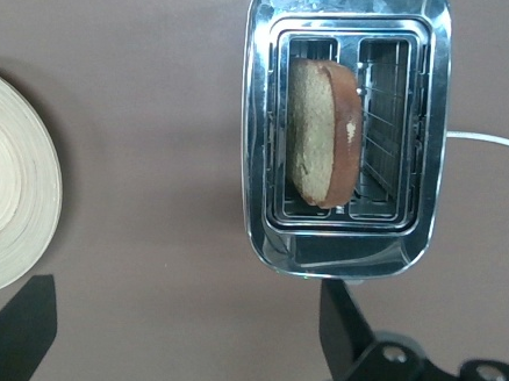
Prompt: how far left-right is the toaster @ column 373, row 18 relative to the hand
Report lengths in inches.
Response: 4.8 right

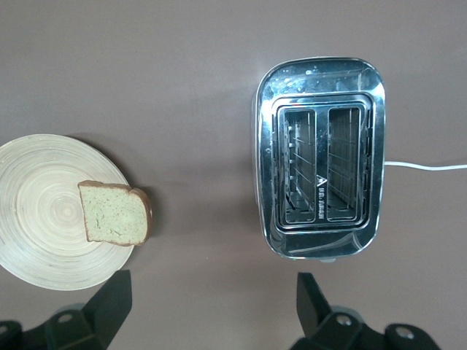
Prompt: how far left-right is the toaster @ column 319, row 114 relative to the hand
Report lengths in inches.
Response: 4.4 right

